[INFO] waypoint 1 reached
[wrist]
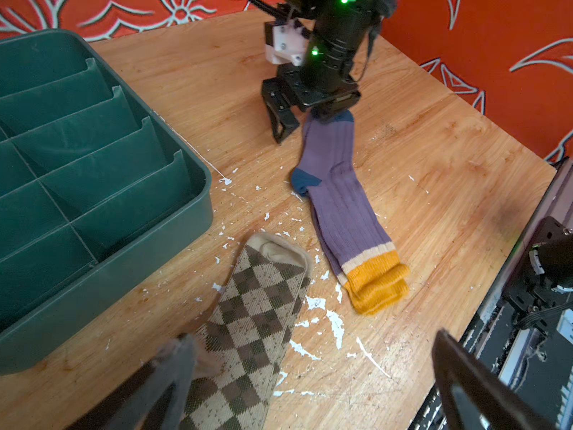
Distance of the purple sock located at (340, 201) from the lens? The purple sock located at (340, 201) sits about 34 cm away.
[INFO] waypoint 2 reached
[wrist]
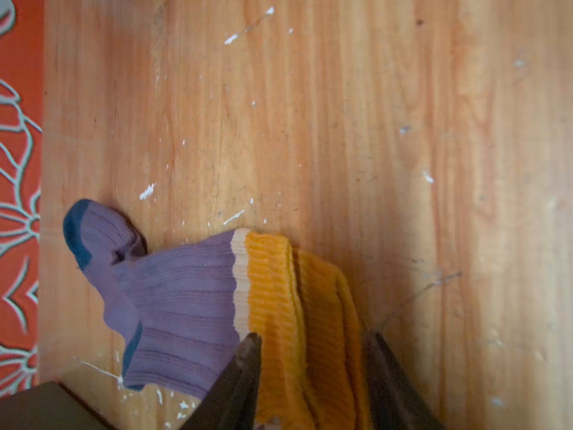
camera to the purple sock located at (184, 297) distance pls The depth is 16 cm.
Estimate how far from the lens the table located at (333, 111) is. The table located at (333, 111) sits about 11 cm away.
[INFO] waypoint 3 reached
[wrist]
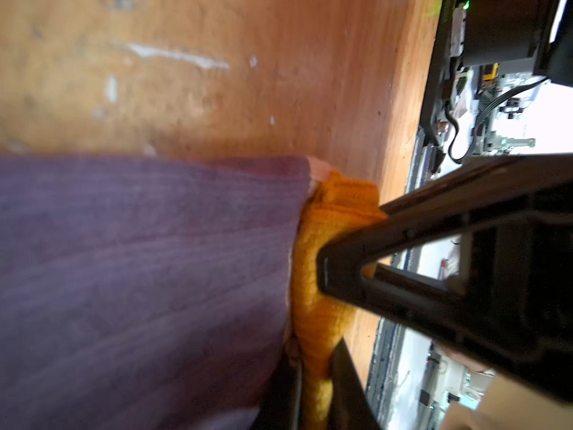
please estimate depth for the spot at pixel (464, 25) Depth: 19 cm.
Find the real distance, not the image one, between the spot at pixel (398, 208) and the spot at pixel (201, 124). Roughly 7 cm.
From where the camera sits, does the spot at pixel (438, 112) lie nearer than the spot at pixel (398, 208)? no
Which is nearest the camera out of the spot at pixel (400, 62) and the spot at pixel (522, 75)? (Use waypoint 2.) It's the spot at pixel (522, 75).
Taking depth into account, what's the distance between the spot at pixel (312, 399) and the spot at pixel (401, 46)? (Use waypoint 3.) I'd say 17 cm.
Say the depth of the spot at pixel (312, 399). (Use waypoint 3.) 8 cm or so.
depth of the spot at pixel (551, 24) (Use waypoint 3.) It's 16 cm away.
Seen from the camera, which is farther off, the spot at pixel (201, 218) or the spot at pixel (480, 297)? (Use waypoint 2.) The more distant is the spot at pixel (201, 218).
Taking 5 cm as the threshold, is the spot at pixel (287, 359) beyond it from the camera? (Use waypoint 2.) yes
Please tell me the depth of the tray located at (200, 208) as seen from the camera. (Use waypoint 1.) Approximately 25 cm.
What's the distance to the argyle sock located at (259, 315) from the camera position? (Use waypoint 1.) The depth is 27 cm.
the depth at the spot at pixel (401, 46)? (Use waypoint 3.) It's about 13 cm away.
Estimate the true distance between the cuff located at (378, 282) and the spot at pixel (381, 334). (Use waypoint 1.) roughly 6 cm
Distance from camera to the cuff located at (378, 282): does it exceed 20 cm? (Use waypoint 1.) yes
